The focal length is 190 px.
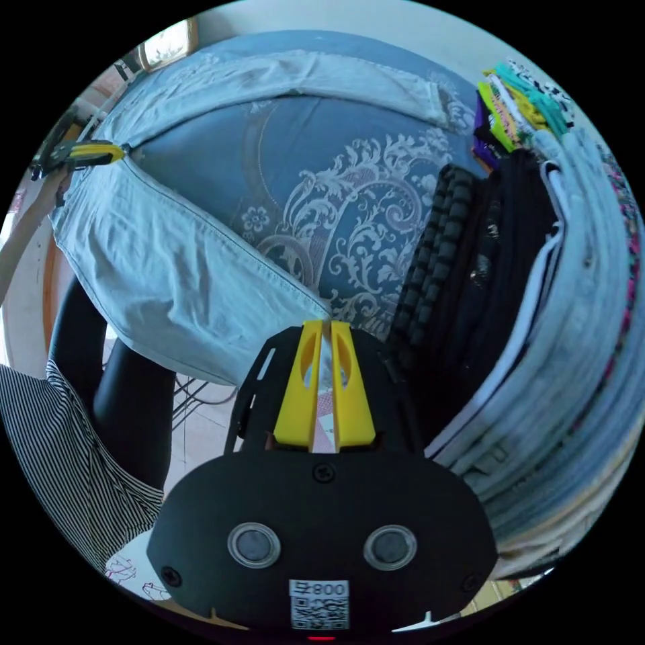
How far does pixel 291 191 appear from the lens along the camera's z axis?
20.5 centimetres

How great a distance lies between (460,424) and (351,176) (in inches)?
11.84

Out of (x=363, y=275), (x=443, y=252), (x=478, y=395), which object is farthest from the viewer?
(x=363, y=275)

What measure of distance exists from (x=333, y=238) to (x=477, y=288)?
0.552ft

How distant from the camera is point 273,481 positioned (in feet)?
0.136

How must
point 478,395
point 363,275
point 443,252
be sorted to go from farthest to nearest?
point 363,275, point 443,252, point 478,395

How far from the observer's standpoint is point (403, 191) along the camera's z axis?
20.7 centimetres

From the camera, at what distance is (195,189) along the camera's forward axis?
0.192 meters

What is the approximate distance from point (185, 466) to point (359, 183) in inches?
77.30

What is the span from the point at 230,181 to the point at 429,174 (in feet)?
0.951

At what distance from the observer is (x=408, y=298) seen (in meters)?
0.196

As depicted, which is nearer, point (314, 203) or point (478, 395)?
point (478, 395)

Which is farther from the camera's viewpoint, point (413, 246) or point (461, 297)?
point (413, 246)

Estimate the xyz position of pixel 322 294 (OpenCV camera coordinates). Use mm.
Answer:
(-3, -40, 229)

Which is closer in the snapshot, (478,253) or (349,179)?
(478,253)

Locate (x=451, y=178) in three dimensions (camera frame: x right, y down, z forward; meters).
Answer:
(0.151, -0.176, 0.151)

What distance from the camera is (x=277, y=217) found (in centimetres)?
21.1

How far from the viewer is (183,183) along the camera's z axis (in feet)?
0.613

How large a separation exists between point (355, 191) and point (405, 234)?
0.087 meters

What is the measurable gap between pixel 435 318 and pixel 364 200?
0.171 metres

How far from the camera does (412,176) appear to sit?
0.202m

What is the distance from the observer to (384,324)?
23.8 centimetres

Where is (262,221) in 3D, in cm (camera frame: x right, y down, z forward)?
(-8.0, -13.5, 21.1)
